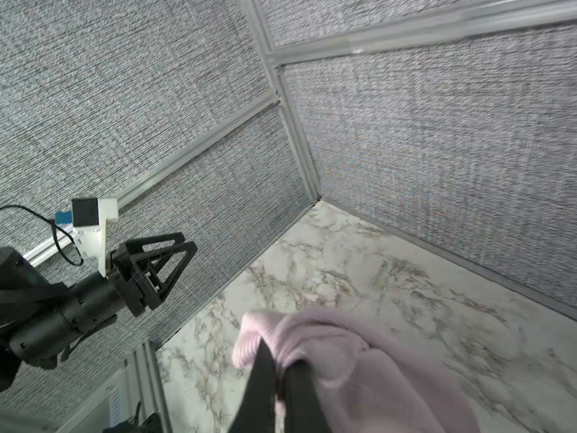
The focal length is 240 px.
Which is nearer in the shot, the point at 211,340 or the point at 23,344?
the point at 23,344

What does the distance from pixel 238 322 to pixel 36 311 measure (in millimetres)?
473

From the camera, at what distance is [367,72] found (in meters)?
0.496

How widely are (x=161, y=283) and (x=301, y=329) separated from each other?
29.2 centimetres

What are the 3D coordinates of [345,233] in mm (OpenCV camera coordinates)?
(175, 48, 759)

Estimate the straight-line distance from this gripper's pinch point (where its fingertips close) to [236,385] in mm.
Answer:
581

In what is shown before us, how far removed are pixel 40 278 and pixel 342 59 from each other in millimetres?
606

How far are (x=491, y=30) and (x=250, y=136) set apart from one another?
22.60 inches

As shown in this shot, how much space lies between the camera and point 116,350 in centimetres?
70.5

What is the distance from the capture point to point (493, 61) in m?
0.344

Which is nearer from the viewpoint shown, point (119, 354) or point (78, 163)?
point (78, 163)

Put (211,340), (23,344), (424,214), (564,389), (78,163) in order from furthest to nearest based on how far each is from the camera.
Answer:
(211,340) → (424,214) → (78,163) → (564,389) → (23,344)

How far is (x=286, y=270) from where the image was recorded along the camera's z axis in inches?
29.20

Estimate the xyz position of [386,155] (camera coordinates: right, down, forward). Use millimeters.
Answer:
(241, -144, 604)

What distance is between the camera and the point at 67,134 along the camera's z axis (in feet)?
1.612

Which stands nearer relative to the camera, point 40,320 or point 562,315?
point 40,320

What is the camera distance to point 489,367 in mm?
440

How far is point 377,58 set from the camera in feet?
1.510

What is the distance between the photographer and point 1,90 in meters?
0.417

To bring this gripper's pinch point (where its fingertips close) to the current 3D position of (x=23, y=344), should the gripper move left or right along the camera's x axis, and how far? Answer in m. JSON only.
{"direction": "left", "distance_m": 0.286}

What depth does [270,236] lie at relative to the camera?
0.918m

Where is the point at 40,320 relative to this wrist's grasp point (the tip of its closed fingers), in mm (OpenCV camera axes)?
(-274, 62, 172)

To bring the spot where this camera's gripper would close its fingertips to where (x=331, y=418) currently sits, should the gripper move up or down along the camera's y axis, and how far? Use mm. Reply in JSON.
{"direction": "down", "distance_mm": 17}

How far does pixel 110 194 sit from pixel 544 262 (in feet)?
3.030

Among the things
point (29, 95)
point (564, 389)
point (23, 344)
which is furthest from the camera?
point (29, 95)

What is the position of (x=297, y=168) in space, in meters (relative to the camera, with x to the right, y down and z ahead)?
(0.030, -0.168, 0.887)

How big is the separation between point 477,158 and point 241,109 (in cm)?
56.4
